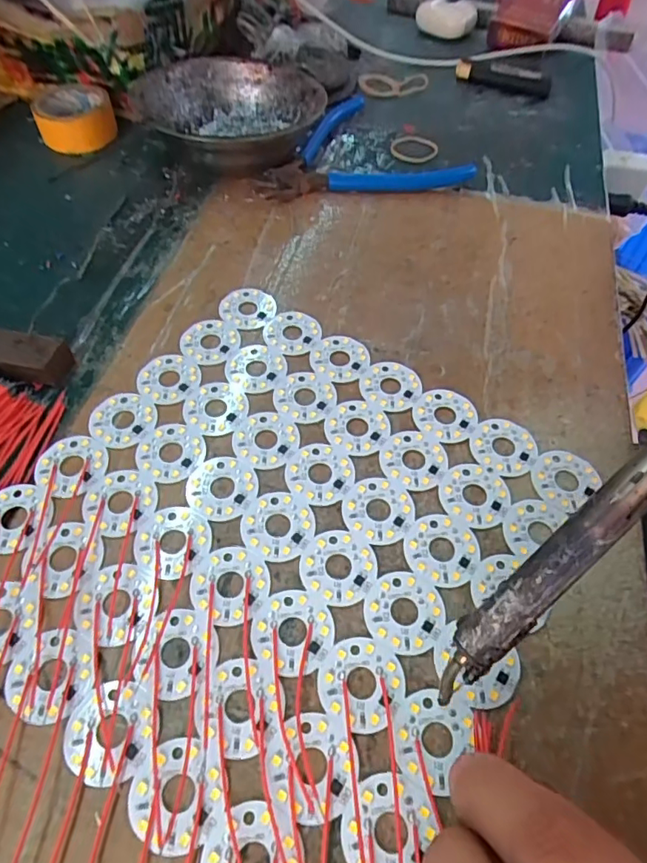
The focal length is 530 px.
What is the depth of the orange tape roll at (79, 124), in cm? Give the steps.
Endpoints: (33, 120), (116, 120)
Physical span ≈ 6.1 cm
Span in the image = 116 - 33 = 83 px
Distance from the camera = focal length × physical span / span in the image = 530 × 6.1 / 83 = 39.0 cm
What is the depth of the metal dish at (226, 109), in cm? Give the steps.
Endpoints: (127, 90), (323, 115)
Physical span ≈ 13.7 cm
Span in the image = √((323 - 127)² + (115 - 90)²) = 198 px
Distance from the camera = focal length × physical span / span in the image = 530 × 13.7 / 198 = 36.7 cm
